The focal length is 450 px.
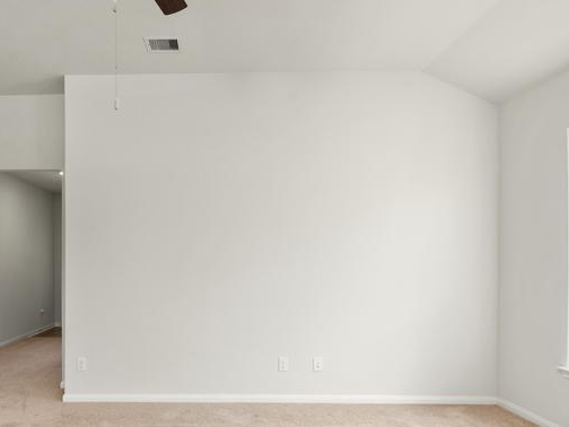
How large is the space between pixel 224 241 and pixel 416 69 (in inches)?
85.7

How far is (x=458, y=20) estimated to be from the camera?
11.2 feet

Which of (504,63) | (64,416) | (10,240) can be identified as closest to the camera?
(64,416)

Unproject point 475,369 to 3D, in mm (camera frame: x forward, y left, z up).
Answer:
(4047, -1609, -1366)

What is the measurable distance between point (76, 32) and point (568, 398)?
4.26 meters

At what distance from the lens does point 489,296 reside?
4.13 meters

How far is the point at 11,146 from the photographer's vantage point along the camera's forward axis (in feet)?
13.3

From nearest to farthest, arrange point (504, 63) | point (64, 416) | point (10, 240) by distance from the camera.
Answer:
point (64, 416) < point (504, 63) < point (10, 240)

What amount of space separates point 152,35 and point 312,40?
116cm

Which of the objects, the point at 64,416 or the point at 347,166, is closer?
the point at 64,416

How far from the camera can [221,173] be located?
155 inches

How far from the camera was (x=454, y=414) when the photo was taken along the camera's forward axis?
12.1 ft

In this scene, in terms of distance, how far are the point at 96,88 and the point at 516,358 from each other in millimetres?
4166

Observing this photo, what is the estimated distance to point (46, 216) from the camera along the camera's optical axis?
774 cm

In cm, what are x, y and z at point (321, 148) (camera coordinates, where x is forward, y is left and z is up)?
(408, -28, 54)

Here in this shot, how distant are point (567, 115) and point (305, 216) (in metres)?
1.92

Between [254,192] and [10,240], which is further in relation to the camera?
[10,240]

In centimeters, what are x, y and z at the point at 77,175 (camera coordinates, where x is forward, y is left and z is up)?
(373, 181, 33)

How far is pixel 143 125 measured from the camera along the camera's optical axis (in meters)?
3.88

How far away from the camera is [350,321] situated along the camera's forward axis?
3.93 meters

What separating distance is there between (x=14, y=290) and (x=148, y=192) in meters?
4.12

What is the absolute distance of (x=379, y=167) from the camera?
4.13 m
